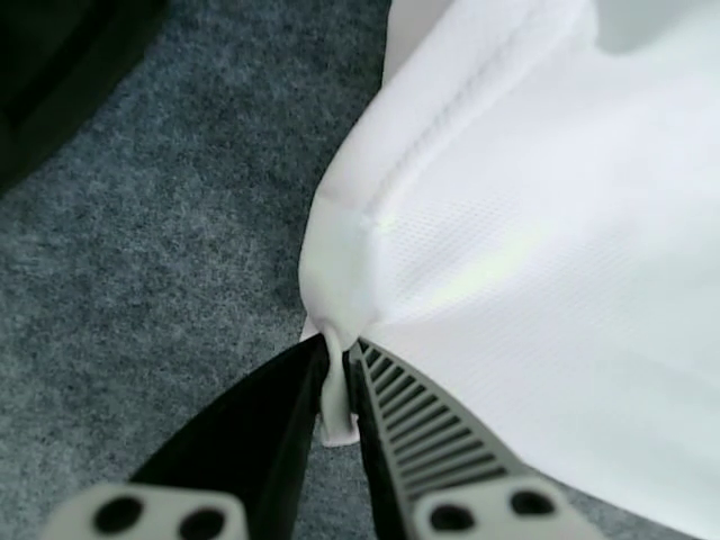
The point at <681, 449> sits 16 cm from the camera.
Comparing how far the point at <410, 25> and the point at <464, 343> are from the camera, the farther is the point at <464, 343>.
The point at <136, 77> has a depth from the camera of 13 cm.
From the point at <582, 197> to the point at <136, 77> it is 12 cm.
